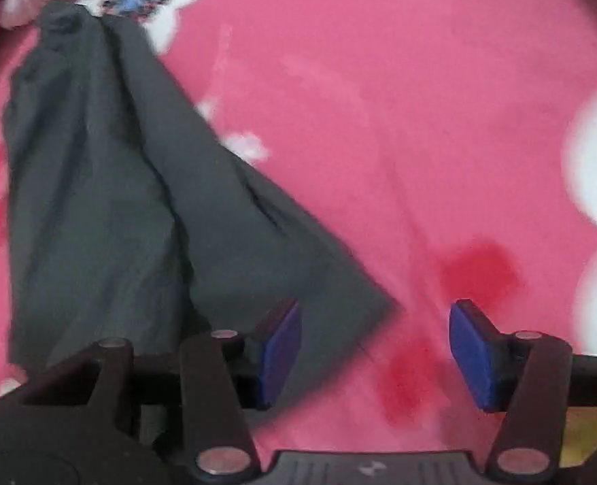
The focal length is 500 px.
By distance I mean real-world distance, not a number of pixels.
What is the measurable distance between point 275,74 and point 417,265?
0.185m

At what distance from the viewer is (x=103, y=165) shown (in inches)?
16.13

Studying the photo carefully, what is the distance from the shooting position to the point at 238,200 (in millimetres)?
344

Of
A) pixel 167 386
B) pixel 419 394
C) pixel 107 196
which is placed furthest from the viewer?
pixel 107 196

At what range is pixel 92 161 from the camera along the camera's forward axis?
1.373 feet

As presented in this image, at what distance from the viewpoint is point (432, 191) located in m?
0.299

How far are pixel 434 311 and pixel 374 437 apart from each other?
8.6cm

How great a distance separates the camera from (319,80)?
353mm

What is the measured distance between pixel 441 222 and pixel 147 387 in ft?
0.782

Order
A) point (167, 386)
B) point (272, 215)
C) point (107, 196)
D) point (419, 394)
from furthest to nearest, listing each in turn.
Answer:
point (107, 196) > point (272, 215) > point (419, 394) > point (167, 386)

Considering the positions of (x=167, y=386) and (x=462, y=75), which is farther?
(x=462, y=75)

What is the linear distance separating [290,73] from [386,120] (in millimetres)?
92

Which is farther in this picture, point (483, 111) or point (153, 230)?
point (153, 230)

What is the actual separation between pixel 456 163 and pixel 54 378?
0.871 ft

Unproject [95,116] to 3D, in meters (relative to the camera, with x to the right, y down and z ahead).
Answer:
(-0.186, -0.108, 0.422)

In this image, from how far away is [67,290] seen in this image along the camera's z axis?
1.342ft

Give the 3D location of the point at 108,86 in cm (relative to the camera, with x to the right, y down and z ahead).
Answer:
(-17.8, -13.8, 42.6)

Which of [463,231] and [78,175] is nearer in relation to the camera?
[463,231]

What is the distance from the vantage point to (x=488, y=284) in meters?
0.272

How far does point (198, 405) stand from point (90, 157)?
0.399 meters

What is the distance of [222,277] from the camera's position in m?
0.347

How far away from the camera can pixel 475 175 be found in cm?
28.7

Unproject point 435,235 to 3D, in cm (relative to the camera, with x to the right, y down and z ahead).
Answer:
(8.1, -0.4, 29.3)
